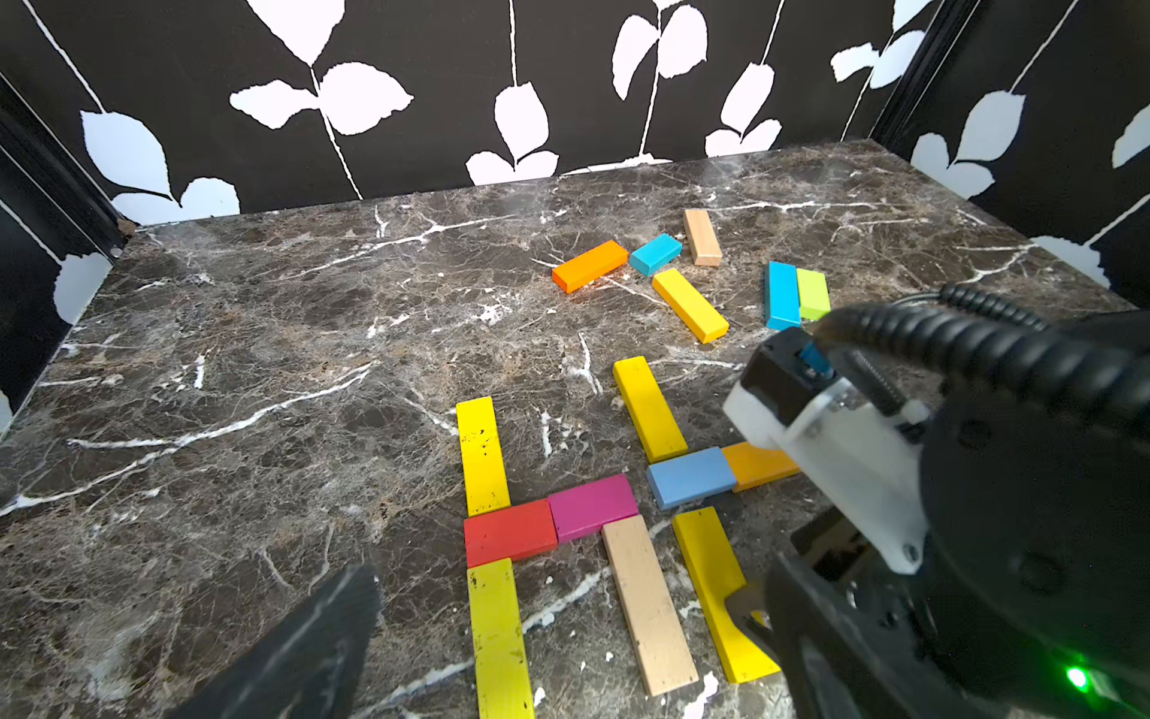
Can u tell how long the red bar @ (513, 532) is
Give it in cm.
It comes to about 5.9 centimeters.
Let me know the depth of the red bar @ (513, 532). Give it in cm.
Looks like 27.1 centimeters.
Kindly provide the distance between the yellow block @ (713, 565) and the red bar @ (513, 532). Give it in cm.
Straight line: 13.3 centimeters.
